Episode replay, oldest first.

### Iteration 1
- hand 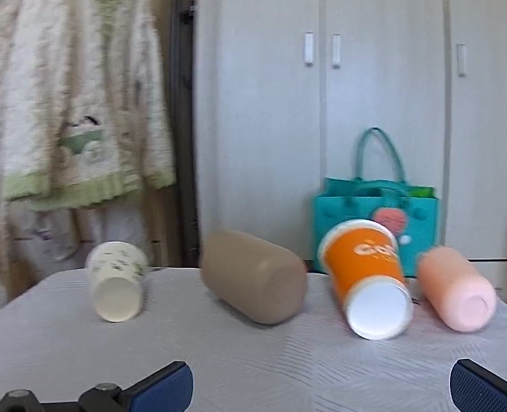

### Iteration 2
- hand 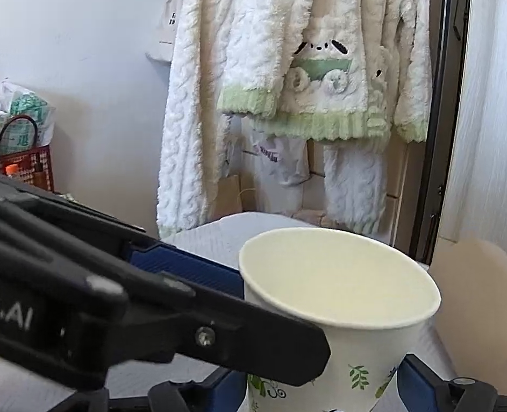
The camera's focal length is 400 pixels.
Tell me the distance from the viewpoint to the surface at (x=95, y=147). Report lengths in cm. Its depth is about 133.0 cm.
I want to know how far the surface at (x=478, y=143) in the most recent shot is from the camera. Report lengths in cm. That's 80.7 cm.
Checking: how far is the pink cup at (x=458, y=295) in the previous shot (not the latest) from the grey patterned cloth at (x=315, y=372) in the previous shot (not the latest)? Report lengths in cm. Straight line: 15.0 cm.
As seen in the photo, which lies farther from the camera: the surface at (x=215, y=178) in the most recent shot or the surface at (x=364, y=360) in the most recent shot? the surface at (x=215, y=178) in the most recent shot
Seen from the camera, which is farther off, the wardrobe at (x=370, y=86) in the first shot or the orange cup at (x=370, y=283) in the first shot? It would be the wardrobe.
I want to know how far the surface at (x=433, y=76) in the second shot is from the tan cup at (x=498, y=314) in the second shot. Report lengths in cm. Close to 80.8 cm.
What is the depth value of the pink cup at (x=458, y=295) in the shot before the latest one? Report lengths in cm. Close to 31.9 cm.
